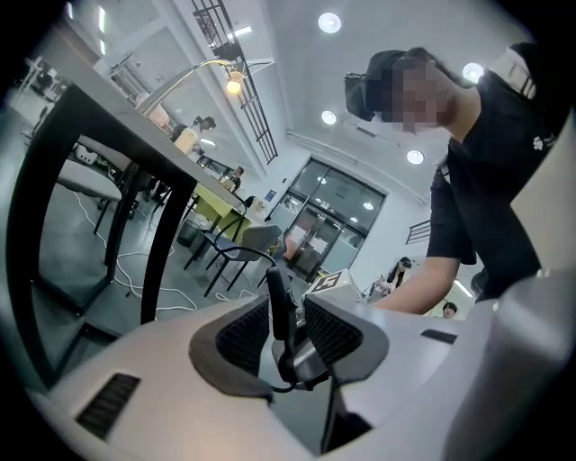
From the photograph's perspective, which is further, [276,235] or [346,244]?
[346,244]

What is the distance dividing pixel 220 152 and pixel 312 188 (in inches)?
148.31

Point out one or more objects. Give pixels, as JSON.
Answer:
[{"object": "lit lamp", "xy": [235, 83]}]

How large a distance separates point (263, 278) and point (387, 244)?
158.17 inches

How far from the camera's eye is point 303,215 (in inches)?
185.26

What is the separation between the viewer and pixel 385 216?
13.228 feet

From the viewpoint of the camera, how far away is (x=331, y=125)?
3943mm

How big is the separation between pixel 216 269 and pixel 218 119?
11.260ft

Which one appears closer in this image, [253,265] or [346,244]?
[253,265]

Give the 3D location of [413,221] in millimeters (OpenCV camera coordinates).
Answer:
(4434, -282, 3798)

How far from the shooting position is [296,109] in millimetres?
3977

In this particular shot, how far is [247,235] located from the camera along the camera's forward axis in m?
0.913

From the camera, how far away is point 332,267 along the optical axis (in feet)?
13.943

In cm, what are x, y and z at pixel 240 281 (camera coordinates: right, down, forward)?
(-58.4, 64.4, 159.9)

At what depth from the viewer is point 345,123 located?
359.7 cm

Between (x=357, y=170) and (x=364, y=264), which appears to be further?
(x=357, y=170)

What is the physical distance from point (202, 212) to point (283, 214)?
3081mm

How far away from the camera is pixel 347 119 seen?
3429mm
